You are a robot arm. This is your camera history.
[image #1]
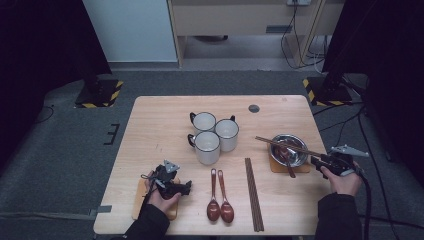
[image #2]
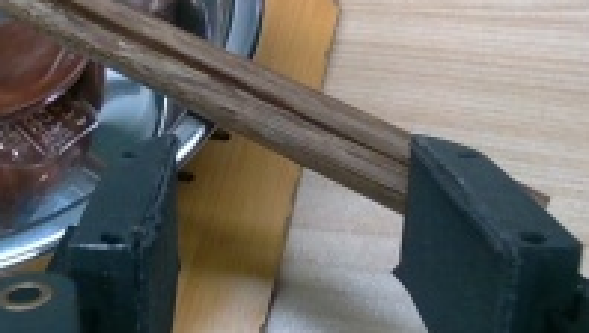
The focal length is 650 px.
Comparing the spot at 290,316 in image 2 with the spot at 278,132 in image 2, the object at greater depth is the spot at 290,316 in image 2.
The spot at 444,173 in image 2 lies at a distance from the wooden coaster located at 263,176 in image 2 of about 8.9 centimeters.
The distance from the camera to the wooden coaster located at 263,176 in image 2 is 17.6 centimeters.
